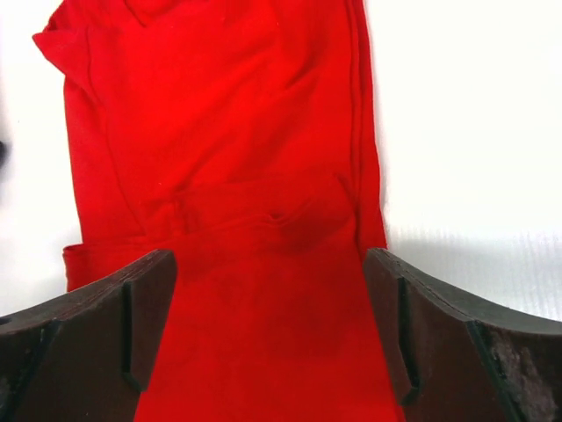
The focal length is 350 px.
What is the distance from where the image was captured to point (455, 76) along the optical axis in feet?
0.59

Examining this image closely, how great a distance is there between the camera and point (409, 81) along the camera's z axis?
18.8 cm

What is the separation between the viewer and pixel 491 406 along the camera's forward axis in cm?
6.4

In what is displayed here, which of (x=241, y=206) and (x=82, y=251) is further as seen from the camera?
(x=82, y=251)

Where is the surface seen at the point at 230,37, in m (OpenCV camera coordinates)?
(-0.035, -0.116, 0.226)

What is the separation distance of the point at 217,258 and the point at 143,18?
18.8cm

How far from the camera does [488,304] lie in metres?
0.08

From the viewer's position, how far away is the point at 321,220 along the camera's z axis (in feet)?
0.66

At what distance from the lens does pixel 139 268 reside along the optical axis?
0.12m

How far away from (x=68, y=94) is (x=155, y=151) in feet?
0.32

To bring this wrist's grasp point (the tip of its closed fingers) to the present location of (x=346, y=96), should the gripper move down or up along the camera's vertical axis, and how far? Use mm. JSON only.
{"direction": "up", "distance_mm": 84}

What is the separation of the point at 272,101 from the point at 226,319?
0.466 ft

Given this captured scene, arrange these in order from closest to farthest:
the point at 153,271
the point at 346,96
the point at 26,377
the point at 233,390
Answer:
1. the point at 26,377
2. the point at 153,271
3. the point at 346,96
4. the point at 233,390

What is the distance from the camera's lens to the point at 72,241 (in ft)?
0.97

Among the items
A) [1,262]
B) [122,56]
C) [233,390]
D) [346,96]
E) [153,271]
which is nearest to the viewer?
[153,271]

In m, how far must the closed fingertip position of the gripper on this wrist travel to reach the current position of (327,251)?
0.06

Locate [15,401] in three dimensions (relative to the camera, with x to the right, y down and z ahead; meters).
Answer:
(-0.050, 0.035, 0.064)

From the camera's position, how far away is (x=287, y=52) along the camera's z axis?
0.21 meters

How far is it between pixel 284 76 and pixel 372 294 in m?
0.14

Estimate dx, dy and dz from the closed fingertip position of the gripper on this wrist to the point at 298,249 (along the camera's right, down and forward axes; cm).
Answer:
(1.5, 0.2, 5.7)

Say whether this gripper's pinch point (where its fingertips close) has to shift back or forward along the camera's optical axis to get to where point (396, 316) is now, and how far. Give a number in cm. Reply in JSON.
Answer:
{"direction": "back", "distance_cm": 3.7}

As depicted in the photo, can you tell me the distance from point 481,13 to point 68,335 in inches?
8.68

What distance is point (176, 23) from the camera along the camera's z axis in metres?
0.24

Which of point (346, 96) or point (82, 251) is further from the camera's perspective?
point (82, 251)

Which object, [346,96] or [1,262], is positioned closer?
[346,96]

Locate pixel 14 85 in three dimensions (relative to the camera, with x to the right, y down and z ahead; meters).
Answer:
(-0.264, -0.124, 0.334)

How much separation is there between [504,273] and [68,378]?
0.18 meters
